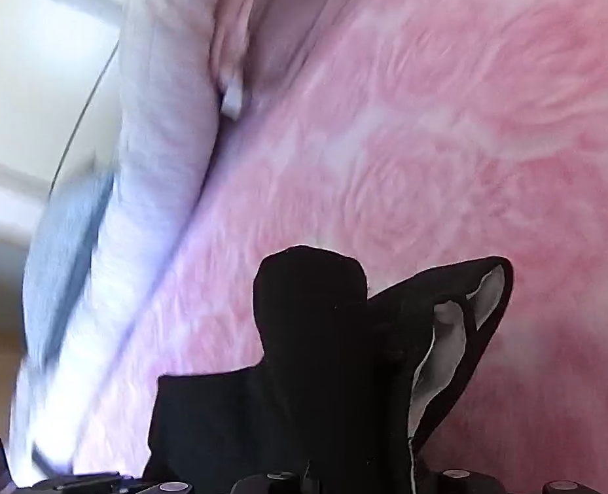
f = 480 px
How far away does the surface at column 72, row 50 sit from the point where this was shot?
180.7 centimetres
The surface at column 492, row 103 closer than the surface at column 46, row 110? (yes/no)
yes
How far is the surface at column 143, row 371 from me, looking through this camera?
65.2 centimetres
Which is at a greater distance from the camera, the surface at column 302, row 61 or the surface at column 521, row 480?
the surface at column 302, row 61
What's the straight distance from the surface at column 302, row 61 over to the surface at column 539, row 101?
41.0 centimetres
